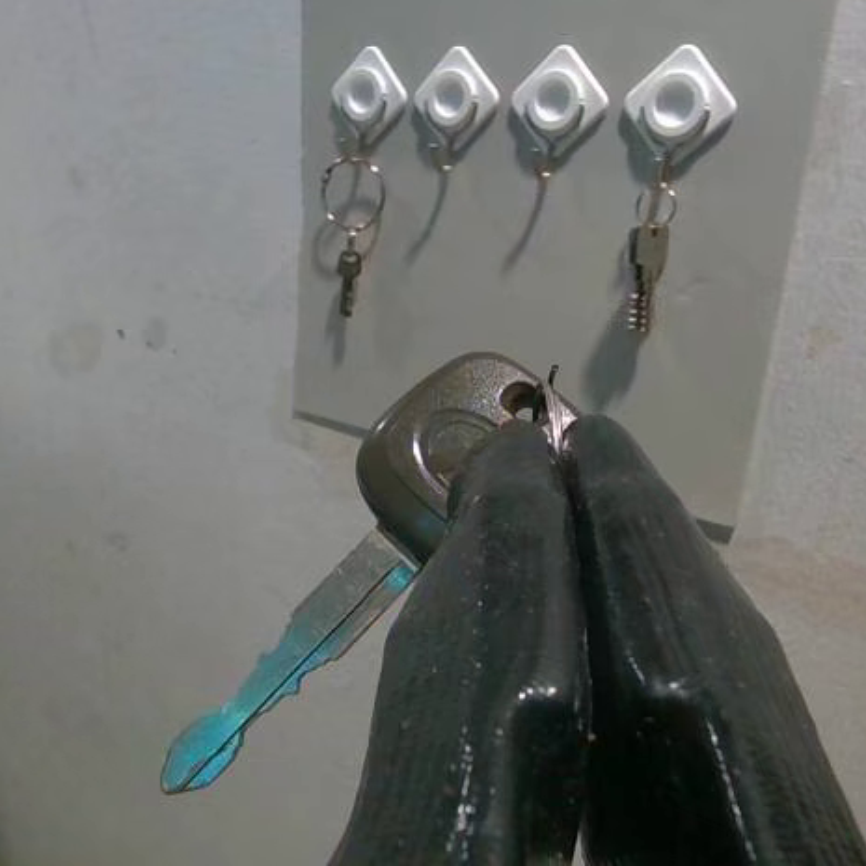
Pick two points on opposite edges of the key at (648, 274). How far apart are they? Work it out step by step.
Physical span ≈ 5.0 cm
Edge pixels: (648, 222), (648, 328)
Apparent span = 328 - 222 = 106 px
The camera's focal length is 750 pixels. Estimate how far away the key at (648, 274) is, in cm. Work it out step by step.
Distance = focal length * physical span / apparent span = 750 * 5.0 / 106 = 35.4 cm
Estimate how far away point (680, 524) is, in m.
0.073
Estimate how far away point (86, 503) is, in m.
0.637
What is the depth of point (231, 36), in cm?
47.1
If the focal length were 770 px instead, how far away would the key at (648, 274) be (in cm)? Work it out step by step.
Distance = focal length * physical span / apparent span = 770 * 5.0 / 106 = 36.3 cm
